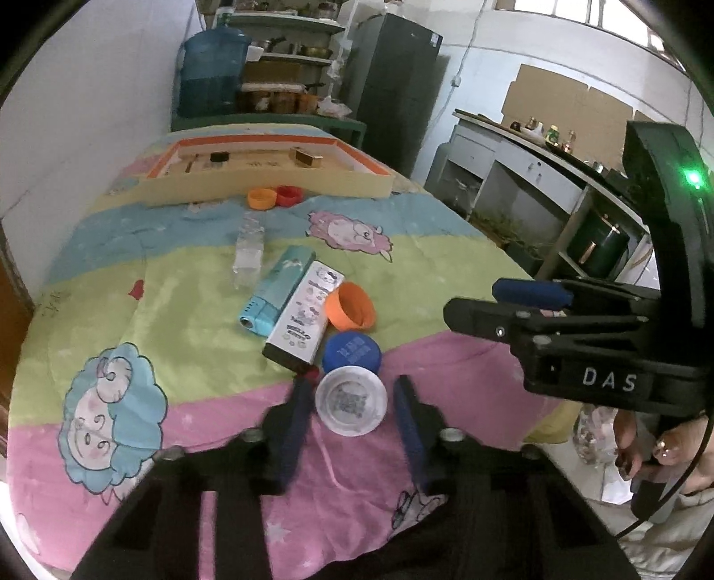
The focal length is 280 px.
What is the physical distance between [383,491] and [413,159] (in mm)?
2683

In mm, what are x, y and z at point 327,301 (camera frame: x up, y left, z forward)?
(5, 14, 154)

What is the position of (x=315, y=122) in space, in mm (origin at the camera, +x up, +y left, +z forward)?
(766, 153, 915)

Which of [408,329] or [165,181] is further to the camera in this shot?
[165,181]

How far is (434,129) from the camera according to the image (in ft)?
6.461

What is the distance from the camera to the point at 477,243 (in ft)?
1.018

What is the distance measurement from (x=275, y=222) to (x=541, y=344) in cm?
22.9

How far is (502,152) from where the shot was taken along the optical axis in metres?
1.030

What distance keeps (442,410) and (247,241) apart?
164 mm

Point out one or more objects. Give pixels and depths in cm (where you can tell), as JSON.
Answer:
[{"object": "white cap", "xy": [351, 402], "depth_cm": 11.5}, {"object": "teal box", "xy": [279, 290], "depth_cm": 16.1}, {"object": "orange cup", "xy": [350, 308], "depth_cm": 16.0}, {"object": "clear plastic bottle", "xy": [249, 250]}, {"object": "blue cap", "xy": [353, 353], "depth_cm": 13.5}, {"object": "white cartoon-printed box", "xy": [304, 317], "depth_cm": 14.6}]

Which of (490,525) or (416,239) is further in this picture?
(416,239)

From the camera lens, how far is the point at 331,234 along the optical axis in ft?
0.785

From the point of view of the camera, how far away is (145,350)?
0.116 metres

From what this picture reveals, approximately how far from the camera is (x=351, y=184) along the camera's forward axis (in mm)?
302

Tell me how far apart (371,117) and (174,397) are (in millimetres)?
2306

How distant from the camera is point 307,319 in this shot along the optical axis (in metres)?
0.146

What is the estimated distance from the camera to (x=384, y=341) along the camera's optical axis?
0.162m
